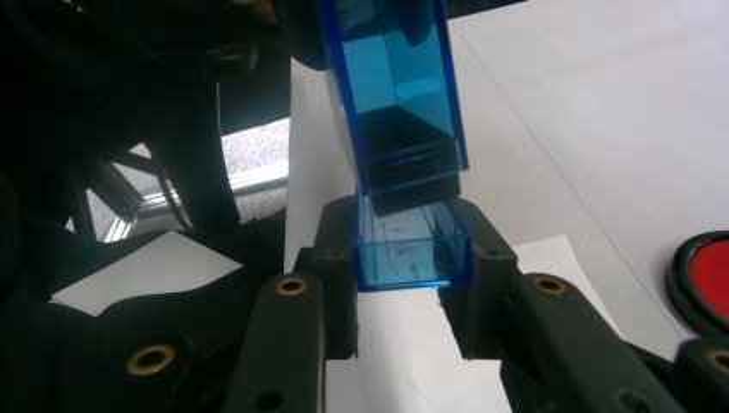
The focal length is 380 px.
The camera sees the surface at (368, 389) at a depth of one hundred eighty-six millimetres.
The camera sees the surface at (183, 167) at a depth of four hundred eighteen millimetres.
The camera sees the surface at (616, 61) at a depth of three hundred thirty-one millimetres.
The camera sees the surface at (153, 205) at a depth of one thousand three hundred thirty-one millimetres.
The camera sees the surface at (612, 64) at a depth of three hundred twenty-eight millimetres.
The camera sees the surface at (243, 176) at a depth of one thousand three hundred sixty millimetres.
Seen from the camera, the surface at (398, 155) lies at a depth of eighty-two millimetres.
